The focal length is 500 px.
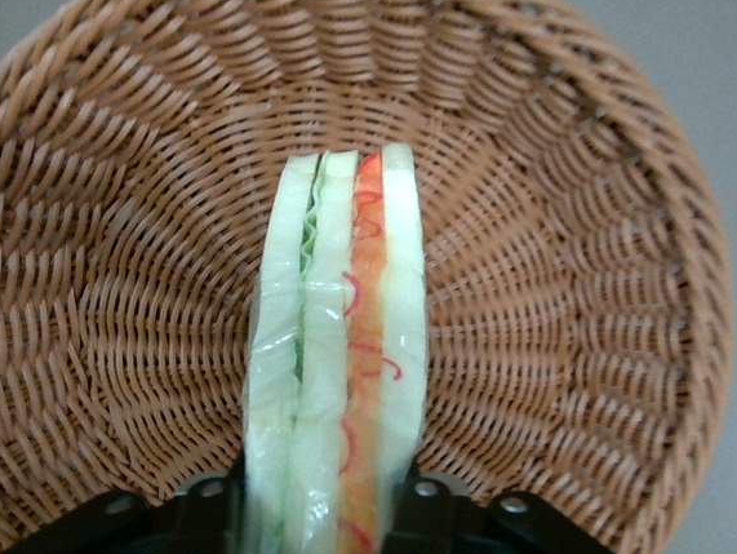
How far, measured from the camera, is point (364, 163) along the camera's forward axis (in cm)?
17.1

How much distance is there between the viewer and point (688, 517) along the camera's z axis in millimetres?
248

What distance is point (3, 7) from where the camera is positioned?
210 millimetres

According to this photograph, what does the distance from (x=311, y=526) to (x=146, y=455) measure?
5.33 inches

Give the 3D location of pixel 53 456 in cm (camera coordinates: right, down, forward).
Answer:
(-13.3, 7.6, 20.9)

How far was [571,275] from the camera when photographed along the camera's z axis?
21.5cm

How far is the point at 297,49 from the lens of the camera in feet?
0.621

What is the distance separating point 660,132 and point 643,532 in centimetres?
14.5

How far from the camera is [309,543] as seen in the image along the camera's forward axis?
0.123 metres

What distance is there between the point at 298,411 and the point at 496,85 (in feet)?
0.441

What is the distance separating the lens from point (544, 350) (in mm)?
219

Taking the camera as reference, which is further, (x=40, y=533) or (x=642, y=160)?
(x=642, y=160)

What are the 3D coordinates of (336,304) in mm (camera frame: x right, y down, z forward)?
(-9, 8, 145)

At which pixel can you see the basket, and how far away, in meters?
(111, 269), 0.215 meters

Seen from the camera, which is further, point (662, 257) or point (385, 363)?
point (662, 257)

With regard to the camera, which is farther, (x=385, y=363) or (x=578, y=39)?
(x=578, y=39)

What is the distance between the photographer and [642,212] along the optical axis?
0.581ft
